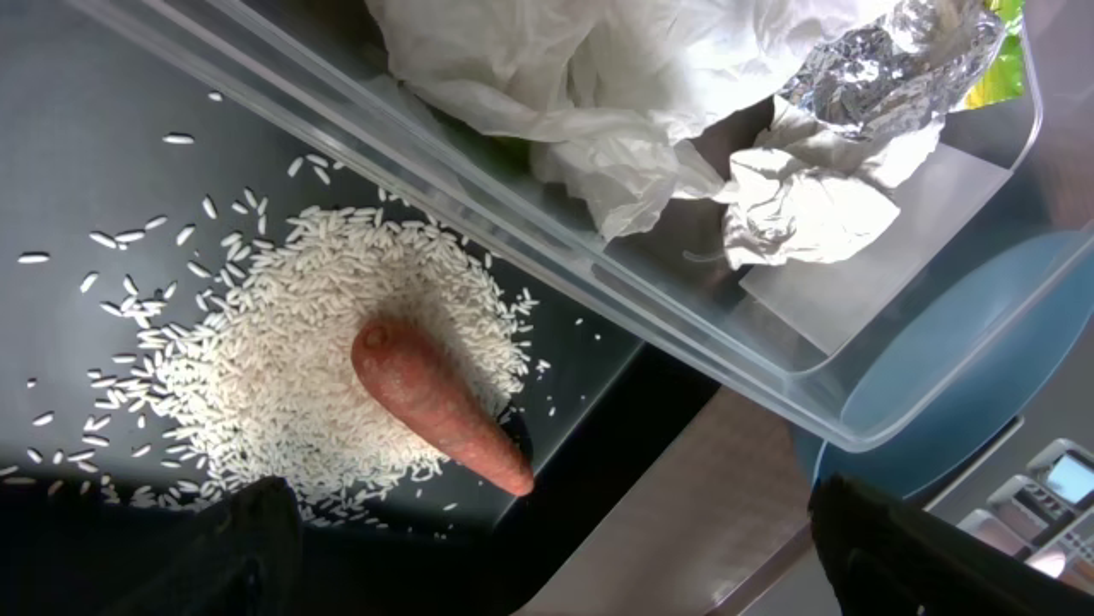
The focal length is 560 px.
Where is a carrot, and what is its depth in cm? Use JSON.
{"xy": [407, 377], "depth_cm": 18.1}
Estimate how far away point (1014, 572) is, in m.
0.061
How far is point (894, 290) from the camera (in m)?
0.209
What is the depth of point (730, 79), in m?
0.146
